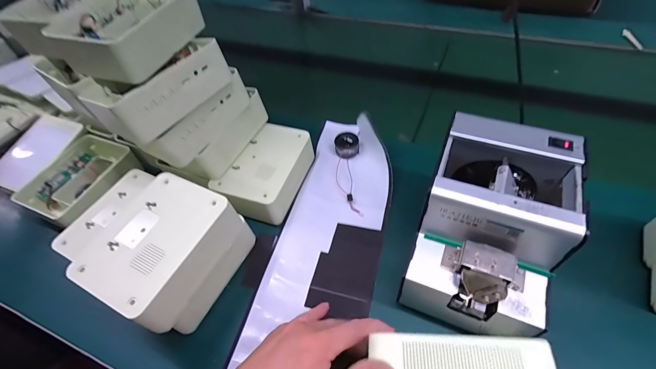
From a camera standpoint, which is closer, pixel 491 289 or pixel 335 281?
pixel 491 289

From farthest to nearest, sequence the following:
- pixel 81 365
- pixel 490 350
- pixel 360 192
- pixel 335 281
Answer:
pixel 81 365, pixel 360 192, pixel 335 281, pixel 490 350

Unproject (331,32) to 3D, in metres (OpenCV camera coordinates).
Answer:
(0.009, -0.403, 0.850)

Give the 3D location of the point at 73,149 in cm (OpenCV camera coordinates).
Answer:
(-41.1, -5.6, 52.0)

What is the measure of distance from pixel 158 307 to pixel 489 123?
0.376 meters

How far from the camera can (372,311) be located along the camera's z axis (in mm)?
372

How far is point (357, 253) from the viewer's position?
1.378 ft

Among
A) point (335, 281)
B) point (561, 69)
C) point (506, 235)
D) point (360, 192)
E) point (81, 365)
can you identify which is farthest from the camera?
point (81, 365)

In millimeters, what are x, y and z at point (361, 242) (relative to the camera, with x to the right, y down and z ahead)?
(44, 78, 428)

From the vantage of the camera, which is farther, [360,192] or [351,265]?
[360,192]

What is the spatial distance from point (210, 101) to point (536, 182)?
0.377m

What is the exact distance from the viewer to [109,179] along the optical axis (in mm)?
480

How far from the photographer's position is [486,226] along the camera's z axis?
29.1cm

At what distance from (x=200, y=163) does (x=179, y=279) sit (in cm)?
15.9

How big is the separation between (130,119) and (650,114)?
33.64 inches

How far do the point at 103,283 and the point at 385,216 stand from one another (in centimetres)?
32.8

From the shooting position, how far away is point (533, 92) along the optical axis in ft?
2.123

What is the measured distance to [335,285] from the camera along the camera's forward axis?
395mm

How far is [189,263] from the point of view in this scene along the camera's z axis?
1.033ft

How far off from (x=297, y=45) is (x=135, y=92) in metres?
0.664

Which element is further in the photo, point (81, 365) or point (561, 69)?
point (81, 365)

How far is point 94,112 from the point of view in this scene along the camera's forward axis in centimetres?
41.8

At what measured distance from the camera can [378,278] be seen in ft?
1.299
